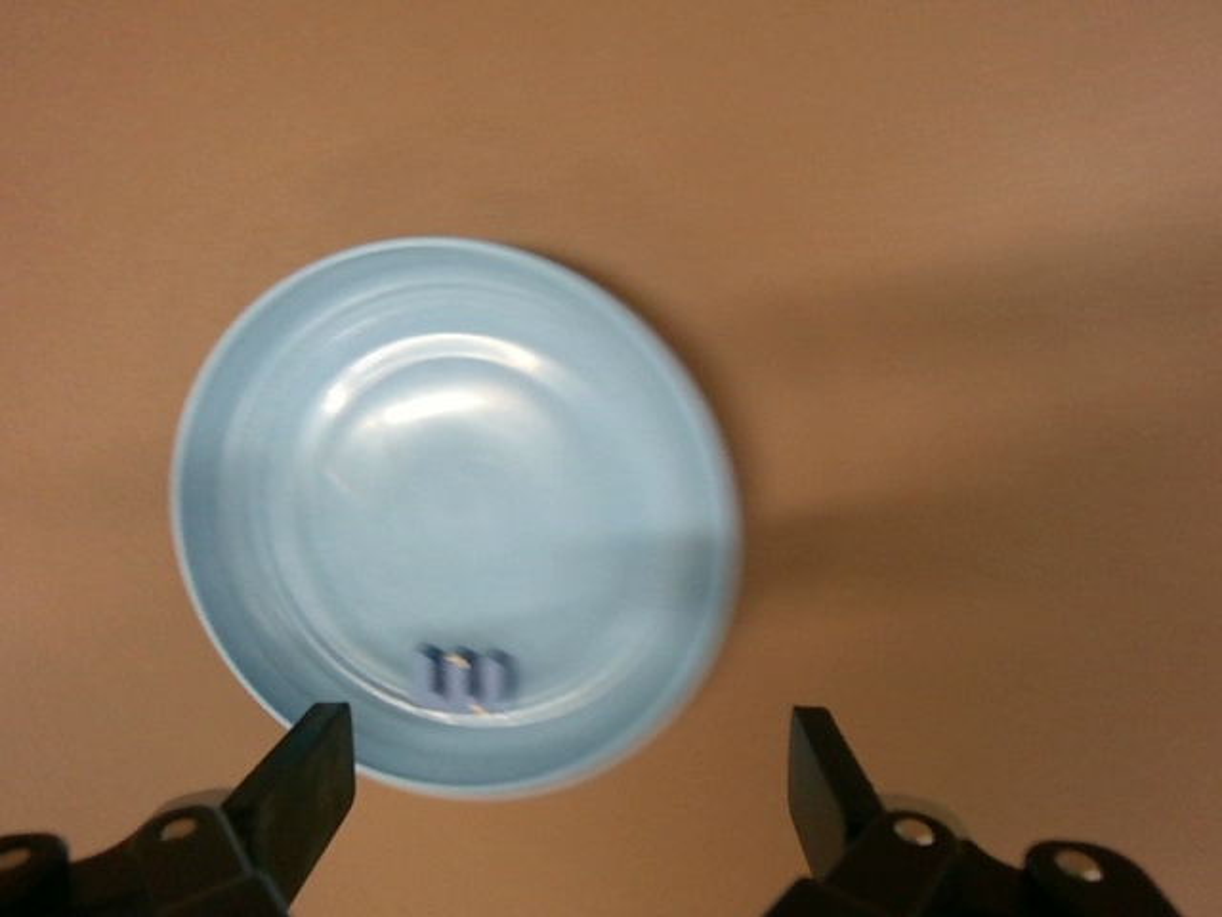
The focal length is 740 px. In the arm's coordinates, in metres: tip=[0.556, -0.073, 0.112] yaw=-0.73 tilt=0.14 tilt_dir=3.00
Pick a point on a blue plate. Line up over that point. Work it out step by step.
Blue plate: at (461, 480)
Spot straight below the gripper: (623, 587)
Gap right in the picture ≈ -0.059 m
Gap up in the picture ≈ 0.040 m
Picture right, in the arm's axes = (cos(yaw), sin(yaw)) = (cos(-0.73), sin(-0.73)) = (0.745, -0.667)
Picture up, in the arm's axes = (-sin(yaw), cos(yaw)) = (0.667, 0.745)
Move = gap right · picture right + gap up · picture up = -0.059 · (0.745, -0.667) + 0.040 · (0.667, 0.745) = (-0.017, 0.069) m
Goal = tip + move = (0.556, -0.073) + (-0.017, 0.069) = (0.539, -0.004) m
Distance to move = √((-0.017)² + 0.069²) = 0.071 m
Already lined up (within 0.02 m)? 0.071 ≥ 0.02, so no
